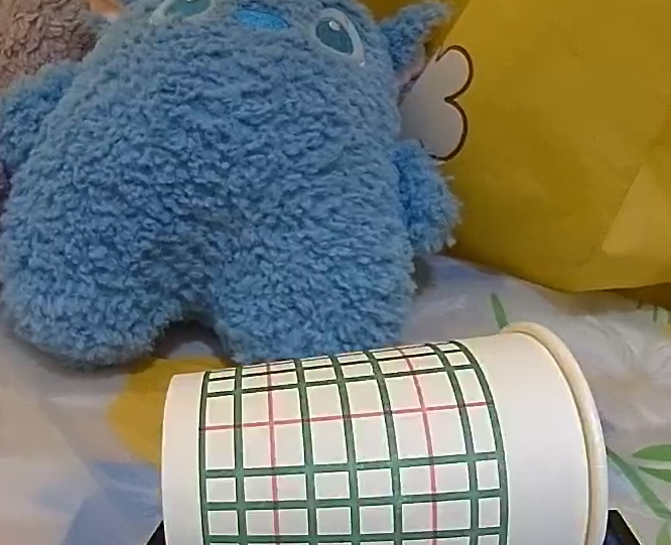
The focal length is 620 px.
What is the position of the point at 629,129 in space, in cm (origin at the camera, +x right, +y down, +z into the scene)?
(11.7, -6.2, 22.7)

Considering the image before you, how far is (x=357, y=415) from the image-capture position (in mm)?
103

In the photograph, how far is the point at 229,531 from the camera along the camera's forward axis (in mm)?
93

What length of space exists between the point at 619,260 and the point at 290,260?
0.152m

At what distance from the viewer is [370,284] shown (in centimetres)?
22.3

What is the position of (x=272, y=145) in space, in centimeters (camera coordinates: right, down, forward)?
(-2.3, -4.5, 21.5)

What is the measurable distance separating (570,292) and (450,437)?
0.213 meters

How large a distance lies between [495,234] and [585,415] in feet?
0.627

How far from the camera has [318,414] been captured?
10.3 cm

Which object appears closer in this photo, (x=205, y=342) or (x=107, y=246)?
(x=107, y=246)

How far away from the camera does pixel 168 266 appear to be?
21.6 cm

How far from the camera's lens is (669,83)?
0.687ft

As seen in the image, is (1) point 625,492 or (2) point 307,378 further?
(1) point 625,492

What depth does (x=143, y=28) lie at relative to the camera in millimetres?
230

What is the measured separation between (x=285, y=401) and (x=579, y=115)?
0.626ft

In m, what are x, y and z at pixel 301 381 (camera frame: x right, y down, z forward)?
(-0.006, 0.020, 0.111)

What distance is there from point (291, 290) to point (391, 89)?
0.114 metres

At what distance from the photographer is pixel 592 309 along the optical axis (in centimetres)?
28.8

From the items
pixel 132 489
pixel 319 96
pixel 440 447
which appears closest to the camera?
pixel 440 447

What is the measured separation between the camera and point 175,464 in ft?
0.317

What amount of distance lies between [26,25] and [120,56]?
0.123 metres

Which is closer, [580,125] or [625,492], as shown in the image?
[625,492]

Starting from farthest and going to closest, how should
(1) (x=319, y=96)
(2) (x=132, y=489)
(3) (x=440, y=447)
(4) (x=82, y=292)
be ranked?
1. (1) (x=319, y=96)
2. (4) (x=82, y=292)
3. (2) (x=132, y=489)
4. (3) (x=440, y=447)
